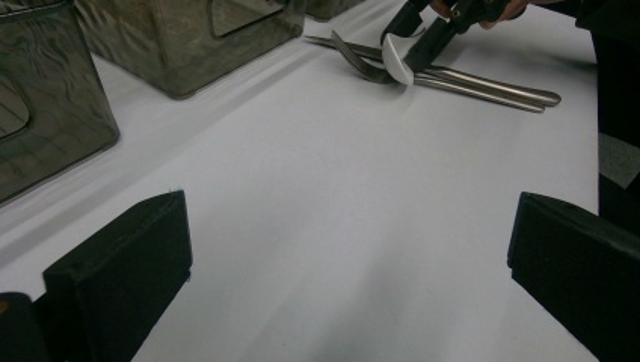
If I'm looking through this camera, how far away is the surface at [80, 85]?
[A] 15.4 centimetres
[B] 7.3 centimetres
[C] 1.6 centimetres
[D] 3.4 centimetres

A

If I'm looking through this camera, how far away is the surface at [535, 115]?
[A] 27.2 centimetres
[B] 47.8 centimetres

A

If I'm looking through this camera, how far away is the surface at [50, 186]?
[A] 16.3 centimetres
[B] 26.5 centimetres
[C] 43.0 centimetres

A

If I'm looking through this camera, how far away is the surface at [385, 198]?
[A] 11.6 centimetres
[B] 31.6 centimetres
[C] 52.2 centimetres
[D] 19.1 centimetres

D

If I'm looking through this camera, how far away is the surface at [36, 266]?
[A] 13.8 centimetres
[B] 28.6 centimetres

A

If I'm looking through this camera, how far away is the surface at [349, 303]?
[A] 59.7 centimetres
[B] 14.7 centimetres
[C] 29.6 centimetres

B

